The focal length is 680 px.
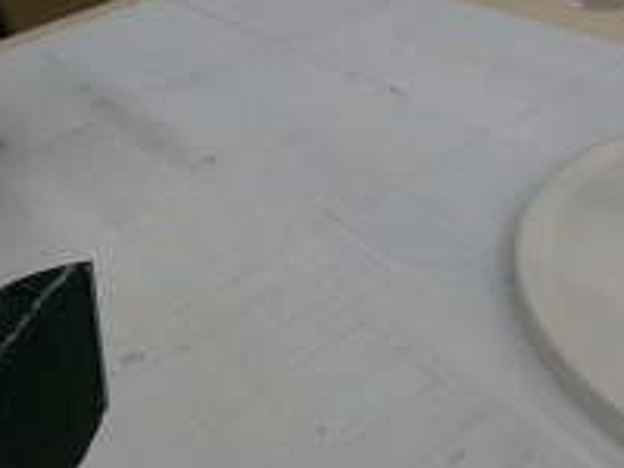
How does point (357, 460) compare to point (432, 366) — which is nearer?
point (357, 460)

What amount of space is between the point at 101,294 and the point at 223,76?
0.217 metres

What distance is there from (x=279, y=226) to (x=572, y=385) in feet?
0.494

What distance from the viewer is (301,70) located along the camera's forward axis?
453 millimetres

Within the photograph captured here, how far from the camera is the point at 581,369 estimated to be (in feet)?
0.694

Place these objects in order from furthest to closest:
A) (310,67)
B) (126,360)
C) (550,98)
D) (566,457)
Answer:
(310,67), (550,98), (126,360), (566,457)

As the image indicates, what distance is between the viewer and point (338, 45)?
476 mm

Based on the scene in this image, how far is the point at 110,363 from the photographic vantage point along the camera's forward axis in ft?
0.851

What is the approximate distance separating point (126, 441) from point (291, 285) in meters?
0.091

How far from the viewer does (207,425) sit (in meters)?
0.229

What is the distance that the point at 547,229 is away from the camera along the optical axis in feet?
0.880

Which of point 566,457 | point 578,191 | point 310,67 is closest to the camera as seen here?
point 566,457

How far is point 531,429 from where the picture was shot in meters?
0.211

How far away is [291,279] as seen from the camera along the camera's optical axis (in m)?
0.285

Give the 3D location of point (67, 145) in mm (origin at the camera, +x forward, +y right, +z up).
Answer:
(414, -149, 54)

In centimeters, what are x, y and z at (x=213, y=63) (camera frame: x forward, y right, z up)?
(48.1, -6.9, 11.9)

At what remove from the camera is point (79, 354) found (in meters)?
0.095

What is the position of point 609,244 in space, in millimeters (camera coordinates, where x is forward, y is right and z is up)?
(256, 112, -4)

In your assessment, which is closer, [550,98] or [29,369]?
[29,369]

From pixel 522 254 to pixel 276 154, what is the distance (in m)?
0.157

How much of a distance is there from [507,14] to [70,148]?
12.06 inches

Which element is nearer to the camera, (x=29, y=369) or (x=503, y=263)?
(x=29, y=369)

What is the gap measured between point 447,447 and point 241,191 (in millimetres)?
178
